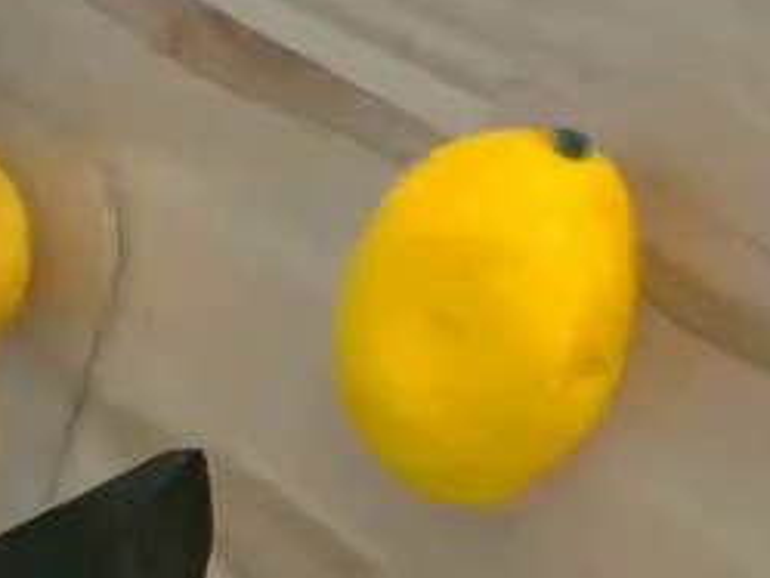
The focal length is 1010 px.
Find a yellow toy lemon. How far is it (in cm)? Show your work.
Location: (490, 285)
Endpoints: (458, 500), (512, 127)
Size in the image = √((512 − 458)² + (500 − 127)²) = 377 px
Actual size ≈ 6.4 cm
Distance from the camera = focal length × actual size / size in the image = 1010 × 6.4 / 377 = 17.1 cm
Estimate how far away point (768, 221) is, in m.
0.179
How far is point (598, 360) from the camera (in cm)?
16.6
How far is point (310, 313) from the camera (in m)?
0.227
